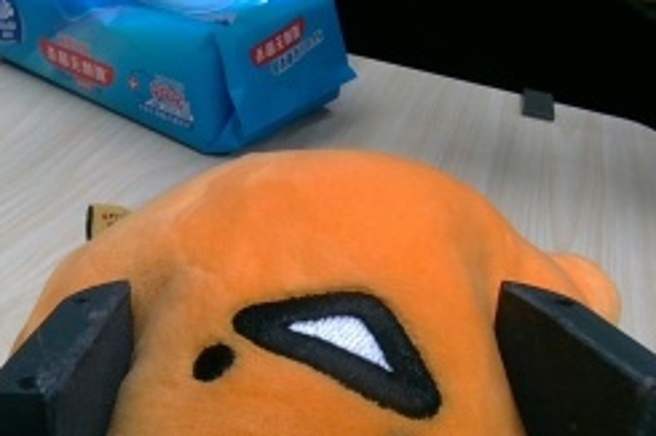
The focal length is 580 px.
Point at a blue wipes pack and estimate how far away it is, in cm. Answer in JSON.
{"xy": [204, 49], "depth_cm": 27.1}
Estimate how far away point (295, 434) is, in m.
0.077
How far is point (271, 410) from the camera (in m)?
0.079
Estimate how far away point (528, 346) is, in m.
0.088
